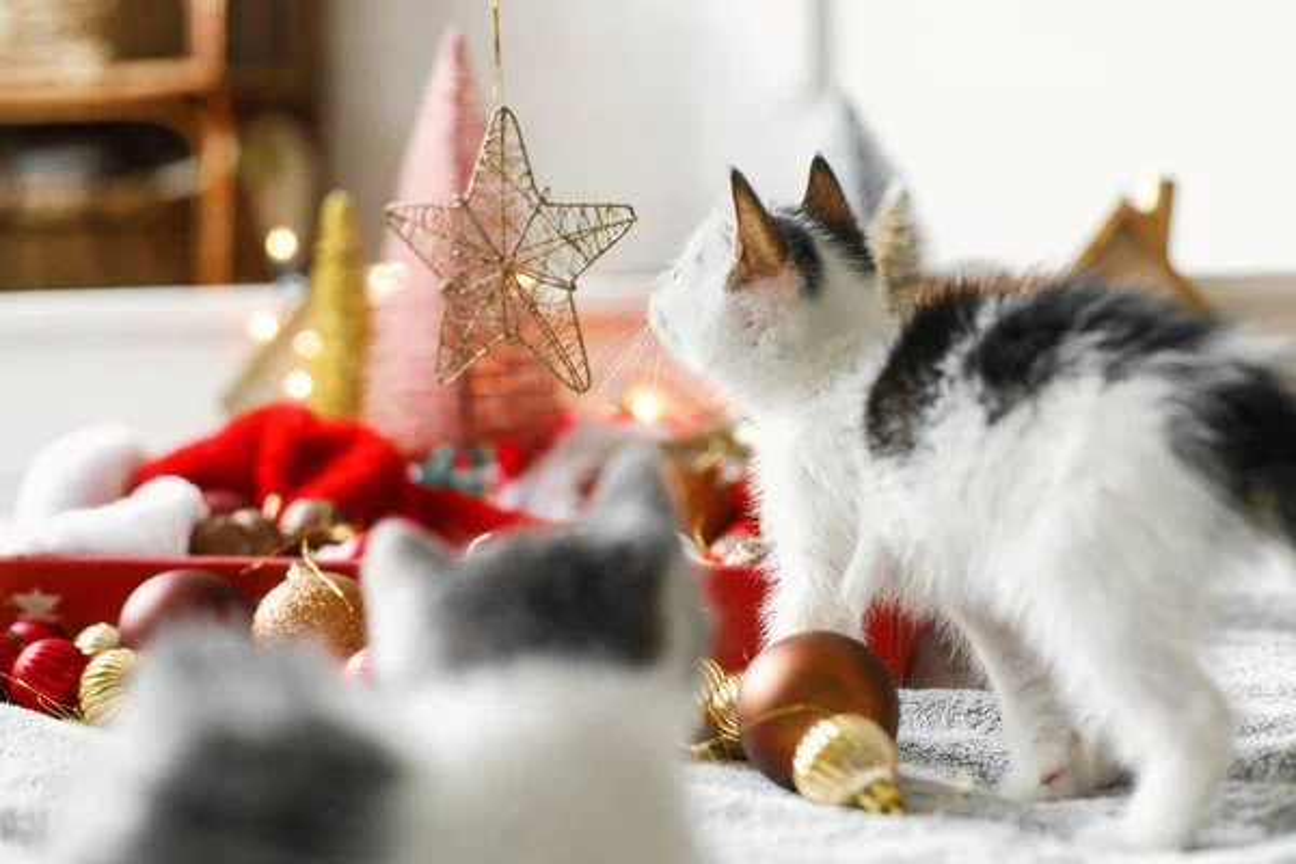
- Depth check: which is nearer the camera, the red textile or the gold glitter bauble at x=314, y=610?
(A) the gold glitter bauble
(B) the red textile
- (A) the gold glitter bauble
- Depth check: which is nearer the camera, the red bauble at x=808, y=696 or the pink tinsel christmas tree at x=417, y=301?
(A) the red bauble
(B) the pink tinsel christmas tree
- (A) the red bauble
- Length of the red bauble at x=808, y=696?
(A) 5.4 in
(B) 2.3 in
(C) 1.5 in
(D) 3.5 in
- (B) 2.3 in
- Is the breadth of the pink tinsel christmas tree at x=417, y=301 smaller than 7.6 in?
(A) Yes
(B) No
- (A) Yes
